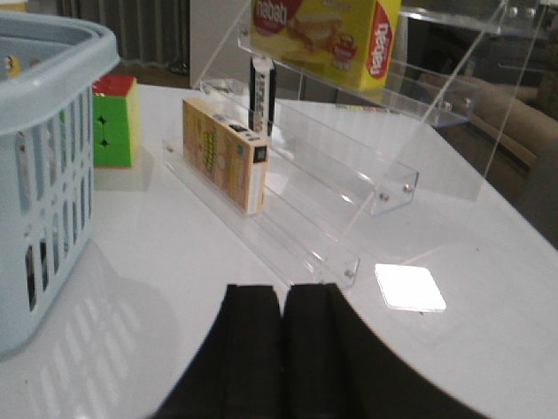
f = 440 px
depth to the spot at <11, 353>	30.1 cm
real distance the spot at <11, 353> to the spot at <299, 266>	23.9 cm
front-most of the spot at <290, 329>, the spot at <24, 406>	the spot at <290, 329>
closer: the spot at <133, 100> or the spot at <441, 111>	the spot at <441, 111>
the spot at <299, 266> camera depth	42.1 cm
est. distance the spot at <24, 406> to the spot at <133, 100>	38.0 cm
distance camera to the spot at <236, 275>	39.7 cm
